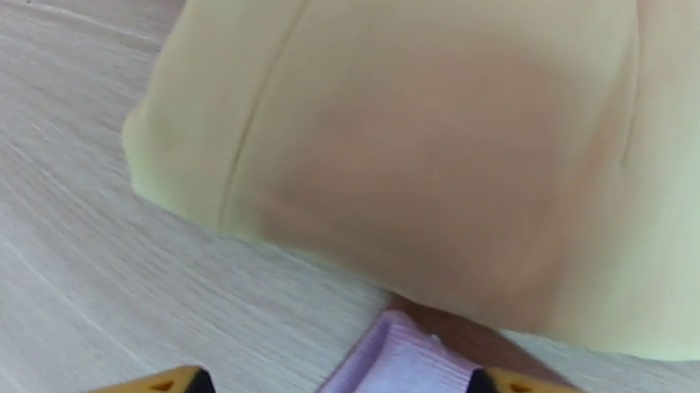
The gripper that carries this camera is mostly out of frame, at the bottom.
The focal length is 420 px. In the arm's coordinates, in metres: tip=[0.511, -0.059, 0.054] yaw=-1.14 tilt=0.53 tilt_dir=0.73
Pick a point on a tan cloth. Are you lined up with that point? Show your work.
Tan cloth: pixel (449, 86)
Going straight down, the gripper lands at: (366, 331)
Error right in the image ~ 0.023 m
Error up in the image ~ 0.072 m
Image right, in the arm's axes = (cos(yaw), sin(yaw)) = (cos(-1.14), sin(-1.14)) = (0.418, -0.909)
Image up, in the arm's axes = (-sin(yaw), cos(yaw)) = (0.909, 0.418)
Move = error right * image right + error up * image up = 0.023 * (0.418, -0.909) + 0.072 * (0.909, 0.418) = (0.075, 0.009) m
Target = tip + move = (0.511, -0.059) + (0.075, 0.009) = (0.586, -0.050) m
Length of the move = sqrt(0.075**2 + 0.009**2) = 0.076 m
Lined up (within 0.02 m)? 0.076 >= 0.02, so no
